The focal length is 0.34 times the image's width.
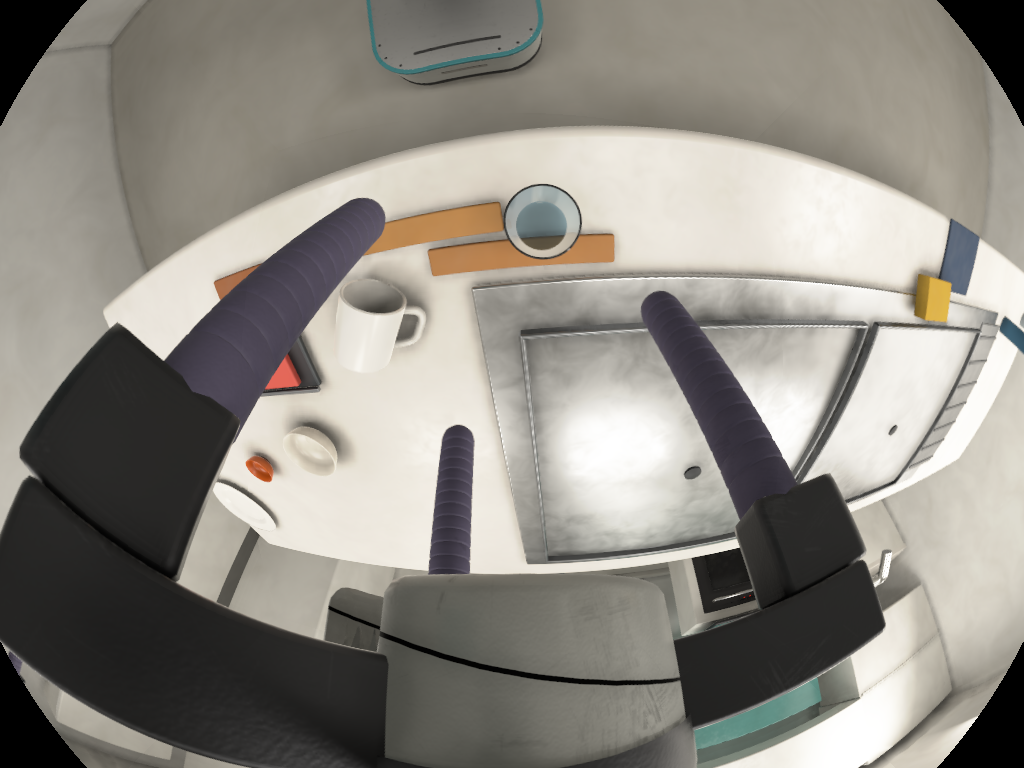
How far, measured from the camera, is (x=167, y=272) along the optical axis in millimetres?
387

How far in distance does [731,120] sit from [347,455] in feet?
5.346

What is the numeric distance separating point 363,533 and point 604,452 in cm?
69.6

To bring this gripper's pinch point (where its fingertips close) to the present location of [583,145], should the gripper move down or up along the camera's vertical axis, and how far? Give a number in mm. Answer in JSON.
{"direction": "up", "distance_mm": 234}

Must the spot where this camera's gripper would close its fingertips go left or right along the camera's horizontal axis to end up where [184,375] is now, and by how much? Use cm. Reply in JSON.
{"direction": "left", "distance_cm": 3.6}

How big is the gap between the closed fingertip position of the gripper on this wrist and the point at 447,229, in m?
0.280

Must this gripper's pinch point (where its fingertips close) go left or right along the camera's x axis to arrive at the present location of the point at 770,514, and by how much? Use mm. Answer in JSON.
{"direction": "right", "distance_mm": 61}

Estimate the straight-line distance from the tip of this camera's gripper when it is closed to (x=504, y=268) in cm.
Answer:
28.5

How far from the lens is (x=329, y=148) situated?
38.93 inches

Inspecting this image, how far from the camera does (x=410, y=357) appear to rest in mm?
482

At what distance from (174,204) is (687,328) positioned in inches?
89.67

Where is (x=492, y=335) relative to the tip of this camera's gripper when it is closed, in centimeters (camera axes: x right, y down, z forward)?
(-1.9, -3.9, 30.3)

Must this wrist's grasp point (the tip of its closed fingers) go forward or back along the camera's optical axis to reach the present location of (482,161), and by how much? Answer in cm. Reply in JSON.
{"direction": "forward", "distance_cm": 18.4}

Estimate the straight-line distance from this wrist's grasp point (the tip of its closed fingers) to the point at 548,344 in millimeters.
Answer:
313

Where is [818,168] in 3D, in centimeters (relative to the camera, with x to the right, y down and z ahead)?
(40.8, -28.7, 26.4)

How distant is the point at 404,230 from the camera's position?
0.364m

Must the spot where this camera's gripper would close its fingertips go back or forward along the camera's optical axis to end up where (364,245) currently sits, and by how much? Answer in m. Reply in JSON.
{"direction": "back", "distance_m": 0.054}

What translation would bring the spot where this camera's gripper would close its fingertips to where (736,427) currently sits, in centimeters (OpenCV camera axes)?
(6.2, 3.4, -6.6)

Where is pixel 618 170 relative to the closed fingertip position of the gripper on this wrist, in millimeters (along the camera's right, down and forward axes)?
(124, -213, 180)

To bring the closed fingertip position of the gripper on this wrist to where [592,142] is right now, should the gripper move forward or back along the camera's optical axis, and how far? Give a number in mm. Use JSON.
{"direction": "forward", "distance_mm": 164}
